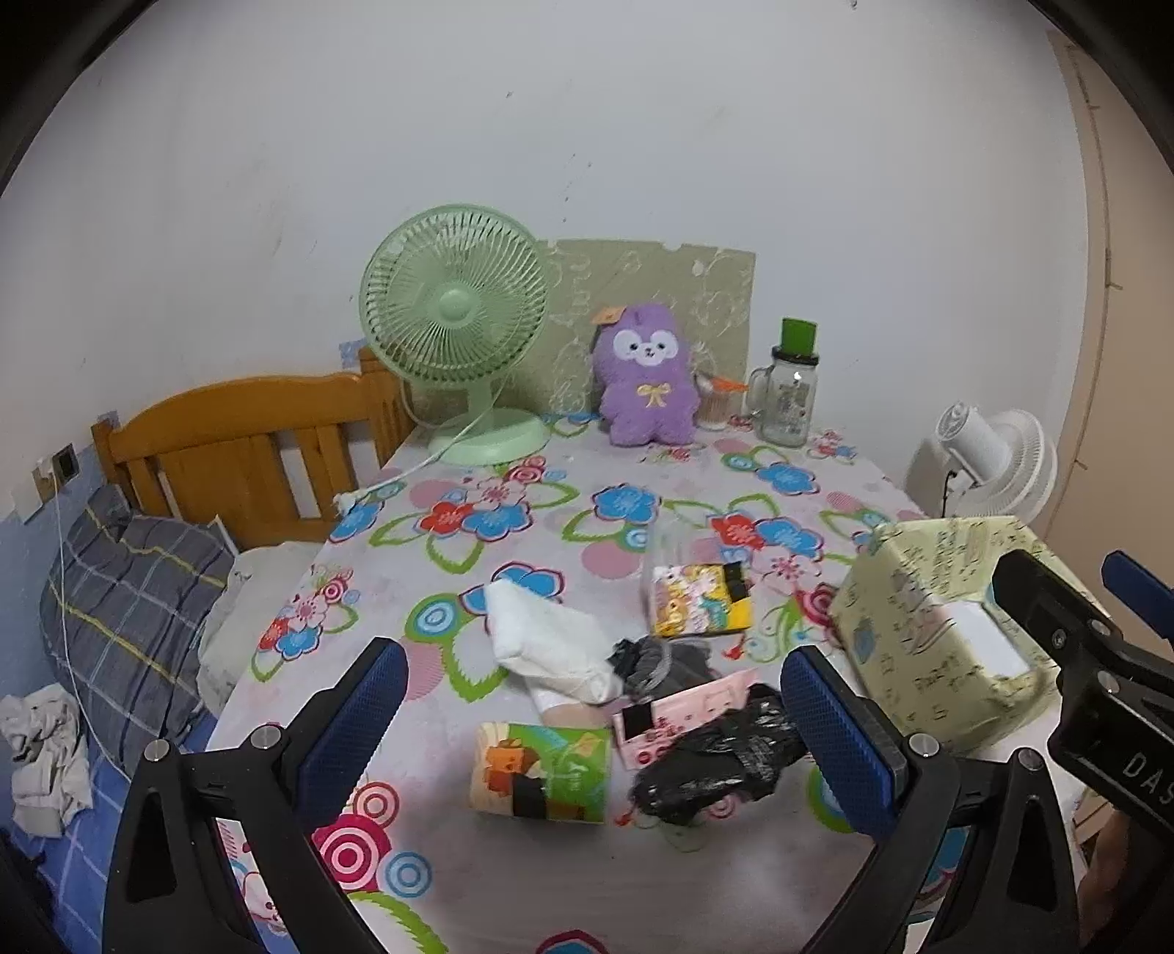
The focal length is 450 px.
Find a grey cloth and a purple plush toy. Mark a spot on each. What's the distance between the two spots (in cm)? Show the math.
Grey cloth: pixel (652, 660), depth ~ 25.5 cm
Purple plush toy: pixel (646, 378), depth ~ 58.8 cm
Difference in the image plane ~ 27.1 cm
Depth difference = 58.8 - 25.5 = 33.3 cm
Distance = sqrt(difference in the image plane**2 + depth difference**2) = sqrt(27.1**2 + 33.3**2) = 42.9 cm
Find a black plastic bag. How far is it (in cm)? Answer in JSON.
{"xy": [723, 764], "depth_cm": 19.9}
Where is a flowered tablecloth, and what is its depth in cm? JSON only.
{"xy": [513, 557], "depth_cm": 40.6}
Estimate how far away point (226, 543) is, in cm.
72.3
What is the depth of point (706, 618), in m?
0.31
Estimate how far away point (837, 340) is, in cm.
67.6
